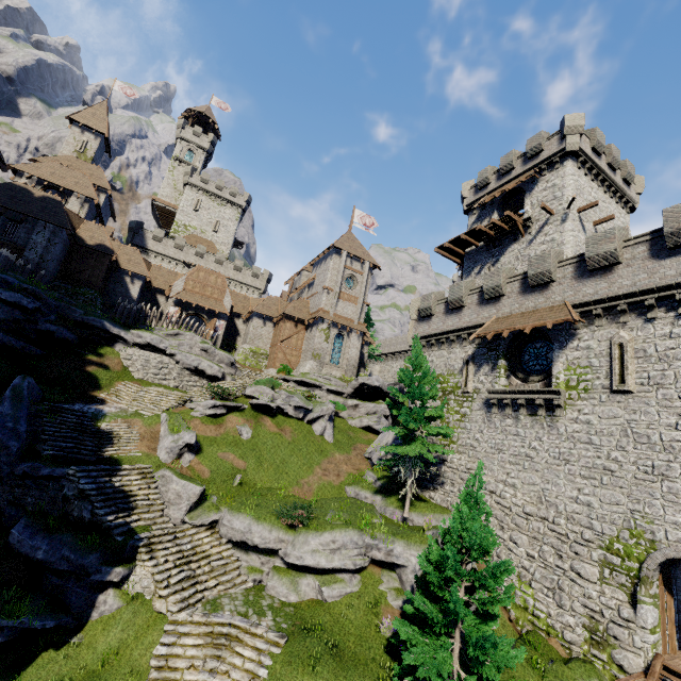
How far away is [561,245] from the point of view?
82.6 ft

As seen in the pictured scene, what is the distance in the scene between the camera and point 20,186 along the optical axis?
28172mm

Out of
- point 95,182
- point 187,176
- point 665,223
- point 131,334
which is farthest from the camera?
point 187,176

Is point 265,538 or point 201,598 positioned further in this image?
point 265,538

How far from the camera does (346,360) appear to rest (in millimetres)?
39688

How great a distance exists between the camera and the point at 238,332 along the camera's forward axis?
4278 cm

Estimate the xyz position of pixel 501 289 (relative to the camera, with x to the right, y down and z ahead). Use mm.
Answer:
(9950, -3120, 21016)

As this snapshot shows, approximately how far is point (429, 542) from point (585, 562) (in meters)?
7.93

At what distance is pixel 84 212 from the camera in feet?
112

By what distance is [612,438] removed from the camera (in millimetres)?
14719

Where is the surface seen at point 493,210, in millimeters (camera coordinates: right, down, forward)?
(14406, -12298, 32125)

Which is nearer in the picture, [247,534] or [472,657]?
[472,657]

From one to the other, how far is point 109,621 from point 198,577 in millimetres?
3146

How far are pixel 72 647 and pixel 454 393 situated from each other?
21477 mm

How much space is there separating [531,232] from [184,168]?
196 feet

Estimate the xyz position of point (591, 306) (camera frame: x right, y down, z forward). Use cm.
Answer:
(1227, -164, 1667)

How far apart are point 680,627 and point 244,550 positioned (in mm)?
21377

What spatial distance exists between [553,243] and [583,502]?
1885 centimetres

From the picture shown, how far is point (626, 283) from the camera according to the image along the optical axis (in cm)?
1555

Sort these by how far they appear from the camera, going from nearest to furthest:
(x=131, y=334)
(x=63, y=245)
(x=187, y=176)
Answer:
(x=131, y=334) < (x=63, y=245) < (x=187, y=176)

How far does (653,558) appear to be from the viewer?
12.5 m

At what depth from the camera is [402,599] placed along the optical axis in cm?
1423

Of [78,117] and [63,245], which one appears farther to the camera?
[78,117]
